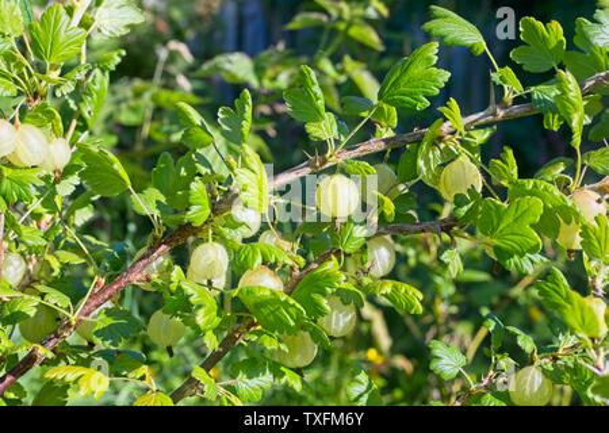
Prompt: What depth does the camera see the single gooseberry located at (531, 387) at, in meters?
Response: 0.55m

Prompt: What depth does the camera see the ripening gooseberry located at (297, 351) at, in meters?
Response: 0.57m

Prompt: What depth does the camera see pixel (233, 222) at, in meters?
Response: 0.54m

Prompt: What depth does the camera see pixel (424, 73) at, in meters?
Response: 0.54m

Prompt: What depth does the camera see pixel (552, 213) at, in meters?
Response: 0.53m

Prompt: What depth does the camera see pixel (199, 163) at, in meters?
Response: 0.56m

